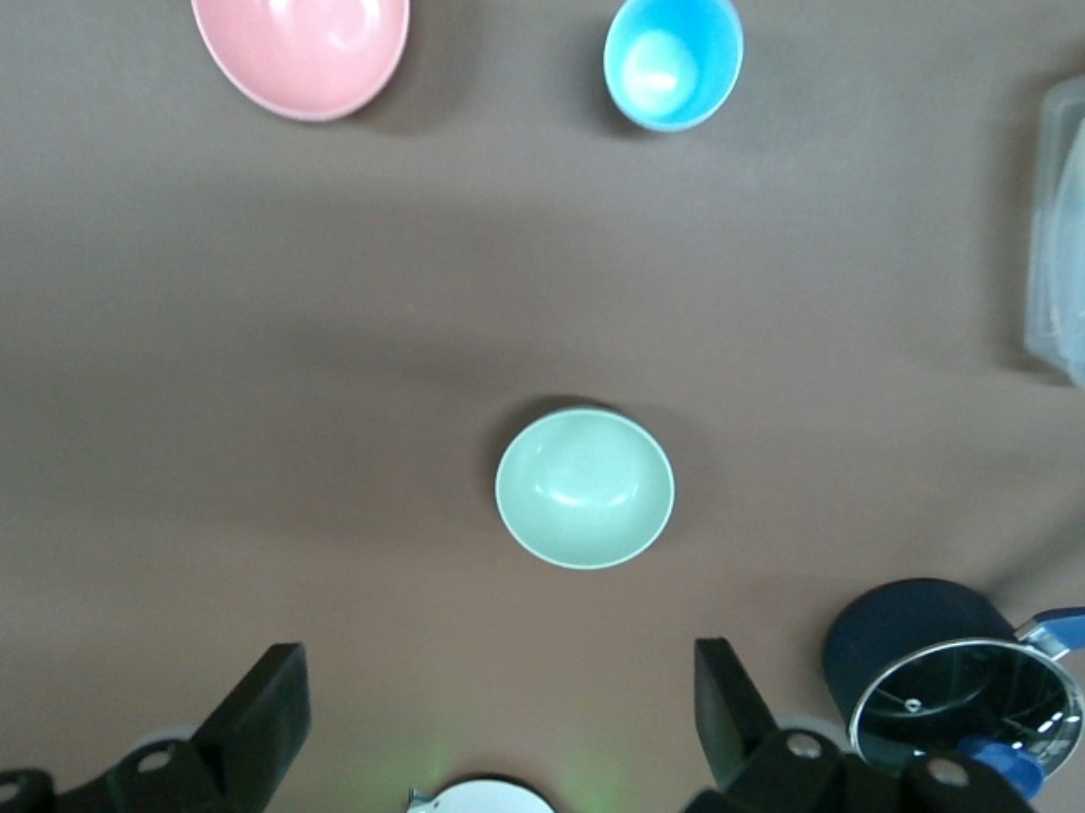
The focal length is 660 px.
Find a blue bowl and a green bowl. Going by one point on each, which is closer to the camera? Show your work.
Blue bowl: at (672, 55), depth ~ 42.2 cm
Green bowl: at (585, 481), depth ~ 54.5 cm
Comparison: 42.2 < 54.5
Closer to the camera: blue bowl
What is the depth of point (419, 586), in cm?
60.0
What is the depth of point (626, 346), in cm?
50.6
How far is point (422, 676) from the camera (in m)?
0.637
